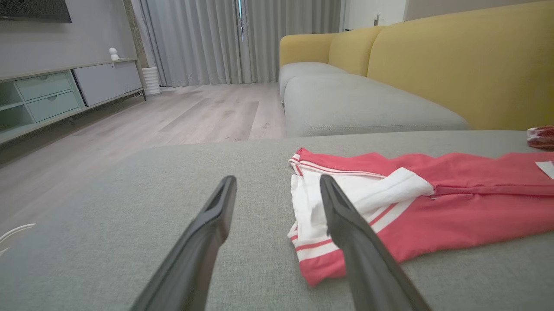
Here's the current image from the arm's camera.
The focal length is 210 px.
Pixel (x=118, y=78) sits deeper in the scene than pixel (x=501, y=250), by 1.97 m.
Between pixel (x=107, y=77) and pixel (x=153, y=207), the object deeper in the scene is pixel (x=107, y=77).
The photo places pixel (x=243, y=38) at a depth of 3.26 m.
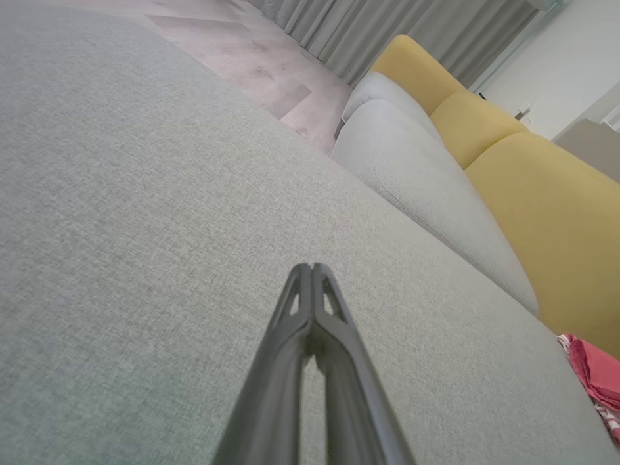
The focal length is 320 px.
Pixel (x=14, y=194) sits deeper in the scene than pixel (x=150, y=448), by 0.03 m.
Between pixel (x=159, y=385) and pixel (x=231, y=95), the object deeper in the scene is pixel (x=231, y=95).
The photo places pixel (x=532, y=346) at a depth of 0.37 m.
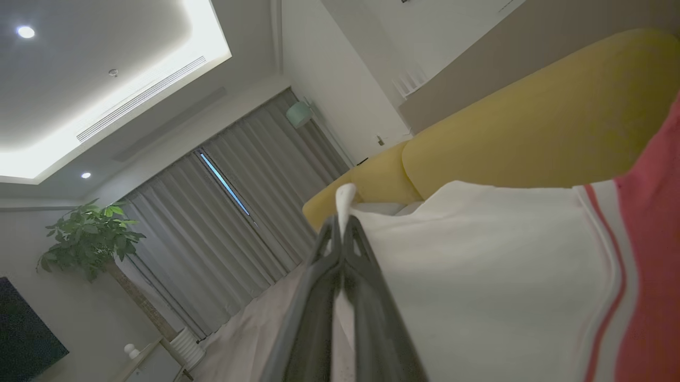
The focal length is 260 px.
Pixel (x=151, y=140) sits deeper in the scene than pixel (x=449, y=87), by 1.74 m.
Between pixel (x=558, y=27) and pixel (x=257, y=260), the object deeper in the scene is pixel (x=257, y=260).
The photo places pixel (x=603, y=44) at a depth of 0.57 m.
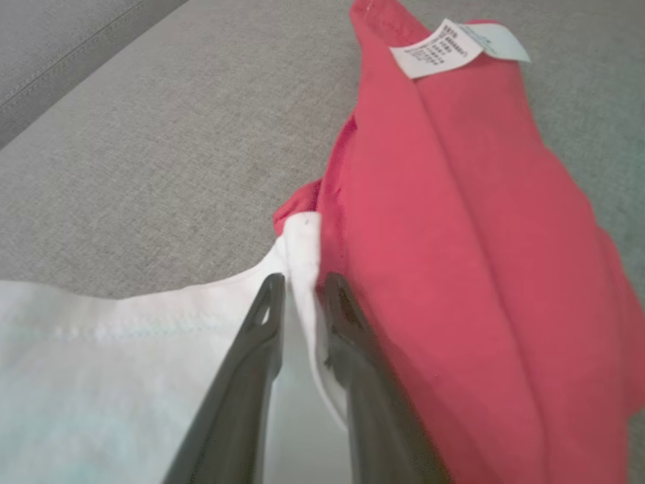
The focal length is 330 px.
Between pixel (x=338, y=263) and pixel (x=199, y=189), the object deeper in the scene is pixel (x=199, y=189).
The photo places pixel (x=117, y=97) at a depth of 0.19 m.
